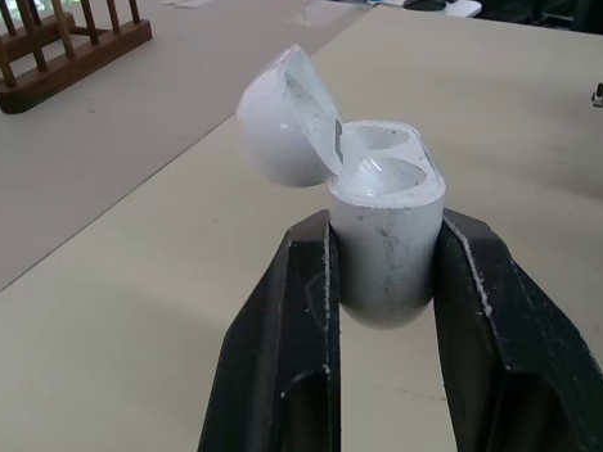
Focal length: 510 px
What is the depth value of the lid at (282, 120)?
Approximately 8.0 centimeters.

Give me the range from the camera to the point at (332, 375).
Approximately 6.1 centimeters.

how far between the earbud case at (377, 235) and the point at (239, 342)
Approximately 2.7 centimeters.

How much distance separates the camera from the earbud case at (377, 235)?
Approximately 8.1 centimeters.

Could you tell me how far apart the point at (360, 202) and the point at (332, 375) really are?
Approximately 2.9 centimeters.

